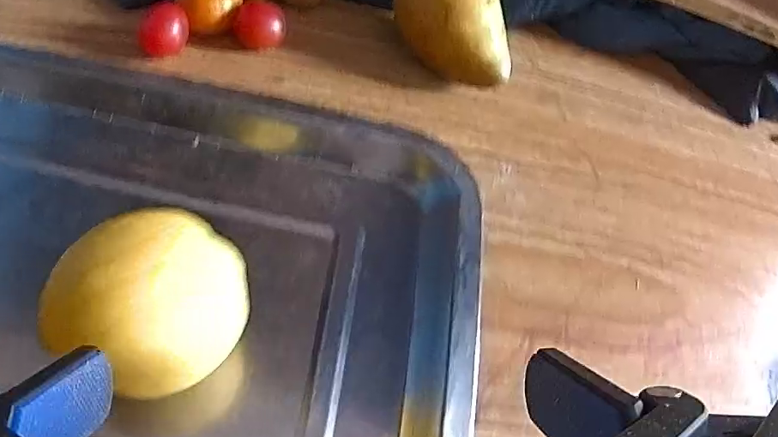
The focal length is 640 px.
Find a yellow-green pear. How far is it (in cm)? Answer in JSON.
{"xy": [452, 20], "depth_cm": 28.0}
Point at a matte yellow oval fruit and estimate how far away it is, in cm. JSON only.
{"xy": [147, 300], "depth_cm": 17.0}
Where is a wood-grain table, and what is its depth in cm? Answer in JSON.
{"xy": [654, 228], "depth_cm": 27.1}
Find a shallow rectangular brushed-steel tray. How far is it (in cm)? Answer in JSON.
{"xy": [396, 158], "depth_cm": 26.3}
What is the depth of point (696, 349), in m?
0.23
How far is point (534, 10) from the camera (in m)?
0.33
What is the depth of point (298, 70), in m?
0.30
